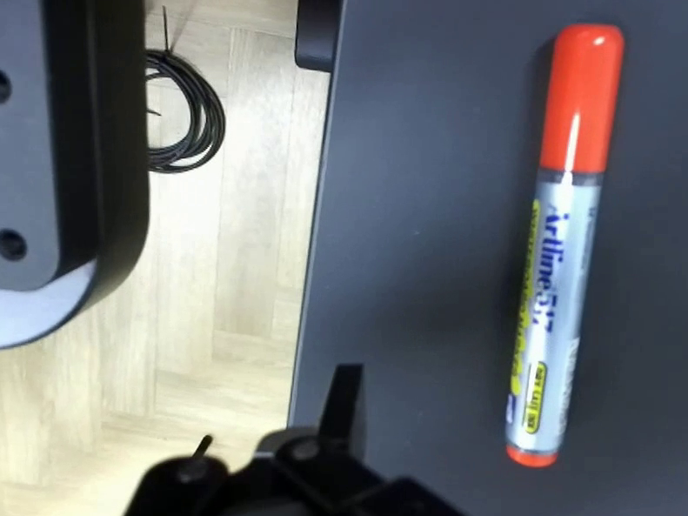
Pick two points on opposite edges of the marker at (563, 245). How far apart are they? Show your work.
Real size ≈ 1.7 cm
Endpoints: (529, 240), (590, 249)
Size in pixels = √((590 - 529)² + (249 - 240)²) = 62 px
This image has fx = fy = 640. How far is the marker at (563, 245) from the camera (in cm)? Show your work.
Depth = focal length · real size / size in pixels = 640 · 1.7 / 62 = 17.5 cm
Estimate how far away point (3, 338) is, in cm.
14.9
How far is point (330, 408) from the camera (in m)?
0.13
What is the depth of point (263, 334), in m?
1.02
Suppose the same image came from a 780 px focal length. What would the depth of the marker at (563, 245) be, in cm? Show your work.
Depth = focal length · real size / size in pixels = 780 · 1.7 / 62 = 21.4 cm
